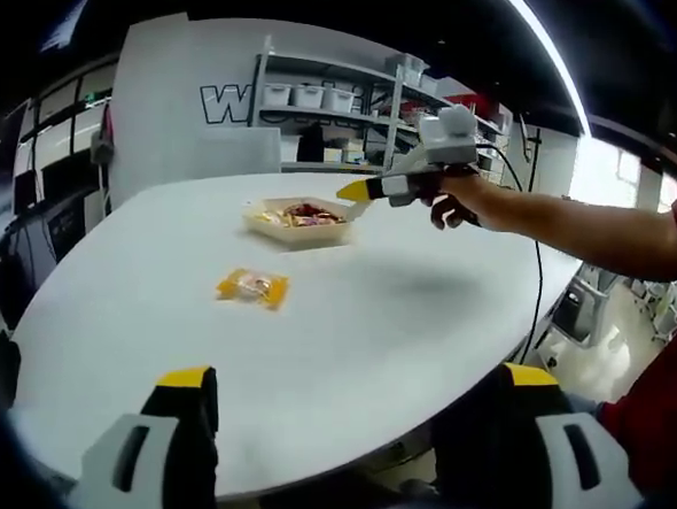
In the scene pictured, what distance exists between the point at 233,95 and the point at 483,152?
3838mm

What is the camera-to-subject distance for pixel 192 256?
0.317 m

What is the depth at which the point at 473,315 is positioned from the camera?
0.248 meters

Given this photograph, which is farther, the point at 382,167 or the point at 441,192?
the point at 382,167

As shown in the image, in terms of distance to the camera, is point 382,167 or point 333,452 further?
point 382,167

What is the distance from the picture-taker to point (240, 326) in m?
0.207

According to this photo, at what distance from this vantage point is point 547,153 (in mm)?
3310

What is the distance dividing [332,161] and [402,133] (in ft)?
3.828

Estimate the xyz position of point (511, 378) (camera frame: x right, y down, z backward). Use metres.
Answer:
(0.075, 0.054, -0.076)

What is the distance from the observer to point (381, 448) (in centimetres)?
11.8

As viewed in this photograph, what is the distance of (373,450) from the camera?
4.52 inches

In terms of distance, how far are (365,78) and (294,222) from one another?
2766mm

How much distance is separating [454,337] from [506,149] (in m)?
5.439

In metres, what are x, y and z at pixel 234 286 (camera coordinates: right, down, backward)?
(-0.112, 0.034, -0.244)

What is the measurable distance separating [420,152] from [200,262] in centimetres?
33.3

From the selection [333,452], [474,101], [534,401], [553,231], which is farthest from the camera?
[474,101]

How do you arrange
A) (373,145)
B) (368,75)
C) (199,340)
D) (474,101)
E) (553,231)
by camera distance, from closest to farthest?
1. (199,340)
2. (553,231)
3. (368,75)
4. (373,145)
5. (474,101)

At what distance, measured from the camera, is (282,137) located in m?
2.335

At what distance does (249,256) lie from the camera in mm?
335

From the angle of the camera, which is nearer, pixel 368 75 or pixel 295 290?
pixel 295 290

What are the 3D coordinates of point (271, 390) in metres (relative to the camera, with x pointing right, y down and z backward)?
(-0.050, 0.097, -0.152)

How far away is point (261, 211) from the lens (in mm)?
466
